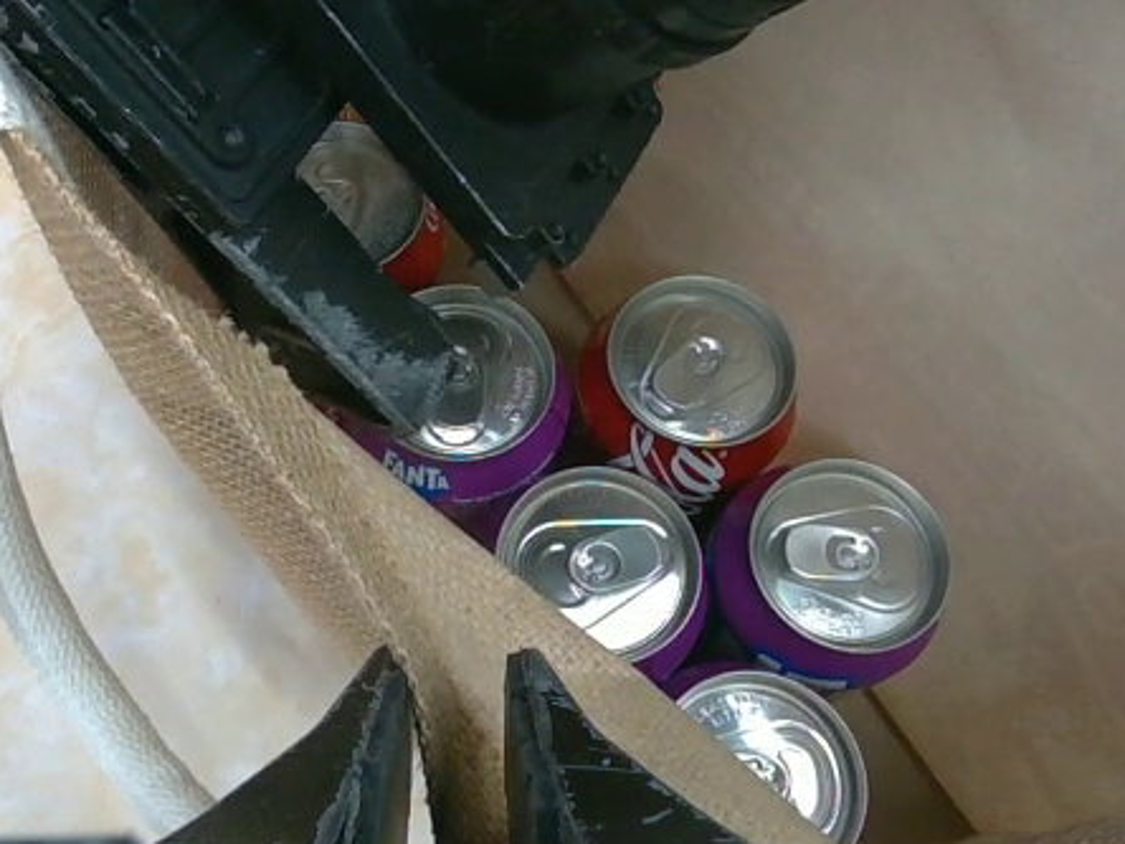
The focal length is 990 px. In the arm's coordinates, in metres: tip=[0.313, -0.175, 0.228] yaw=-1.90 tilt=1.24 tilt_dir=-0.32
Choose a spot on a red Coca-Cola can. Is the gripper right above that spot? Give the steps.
Red Coca-Cola can: at (687, 376)
Spot straight below the gripper: (463, 676)
Offset right in the image ≈ 0.060 m
Offset up in the image ≈ 0.108 m
Image right, in the arm's axes = (cos(yaw), sin(yaw)) = (cos(-1.90), sin(-1.90)) = (-0.323, -0.946)
Image up, in the arm's axes = (-sin(yaw), cos(yaw)) = (0.946, -0.323)
Move = offset right × image right + offset up × image up = 0.060 × (-0.323, -0.946) + 0.108 × (0.946, -0.323) = (0.083, -0.092) m
Target = tip + move = (0.313, -0.175) + (0.083, -0.092) = (0.396, -0.267) m
Length of the move = √(0.083² + (-0.092)²) = 0.124 m
Lined up (within 0.02 m)? 0.124 ≥ 0.02, so no
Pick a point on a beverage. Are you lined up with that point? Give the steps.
Beverage: at (779, 726)
Spot straight below the gripper: (463, 676)
Offset right in the image ≈ 0.078 m
Offset up in the image ≈ 0.013 m (as if seen from straight overhead; perspective puts the point's pixel below the landing spot)
Image right, in the arm's axes = (cos(yaw), sin(yaw)) = (cos(-1.90), sin(-1.90)) = (-0.323, -0.946)
Image up, in the arm's axes = (-sin(yaw), cos(yaw)) = (0.946, -0.323)
Move = offset right × image right + offset up × image up = 0.078 × (-0.323, -0.946) + 0.013 × (0.946, -0.323) = (-0.013, -0.078) m
Target = tip + move = (0.313, -0.175) + (-0.013, -0.078) = (0.300, -0.253) m
Length of the move = √((-0.013)² + (-0.078)²) = 0.079 m
Lined up (within 0.02 m)? 0.079 ≥ 0.02, so no
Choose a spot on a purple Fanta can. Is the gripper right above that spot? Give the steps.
Purple Fanta can: at (490, 434)
Spot straight below the gripper: (463, 676)
Offset right in the image ≈ 0.005 m
Offset up in the image ≈ 0.091 m
Image right, in the arm's axes = (cos(yaw), sin(yaw)) = (cos(-1.90), sin(-1.90)) = (-0.323, -0.946)
Image up, in the arm's axes = (-sin(yaw), cos(yaw)) = (0.946, -0.323)
Move = offset right × image right + offset up × image up = 0.005 × (-0.323, -0.946) + 0.091 × (0.946, -0.323) = (0.084, -0.034) m
Target = tip + move = (0.313, -0.175) + (0.084, -0.034) = (0.397, -0.209) m
Length of the move = √(0.084² + (-0.034)²) = 0.091 m
Lined up (within 0.02 m)? 0.091 ≥ 0.02, so no
